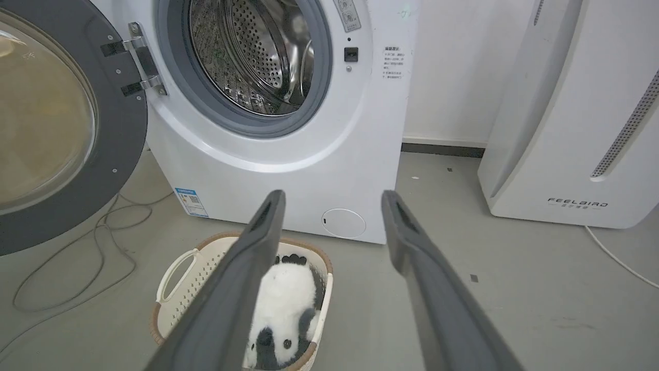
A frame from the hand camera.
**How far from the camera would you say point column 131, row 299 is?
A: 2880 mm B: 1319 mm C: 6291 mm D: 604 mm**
D

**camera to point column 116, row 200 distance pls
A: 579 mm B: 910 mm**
B

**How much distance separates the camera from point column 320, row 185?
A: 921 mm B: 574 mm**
B

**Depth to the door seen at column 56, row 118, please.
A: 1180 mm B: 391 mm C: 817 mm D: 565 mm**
B

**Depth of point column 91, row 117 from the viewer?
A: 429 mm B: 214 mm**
A

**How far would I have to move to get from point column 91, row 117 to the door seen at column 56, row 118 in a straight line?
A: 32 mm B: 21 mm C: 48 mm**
C

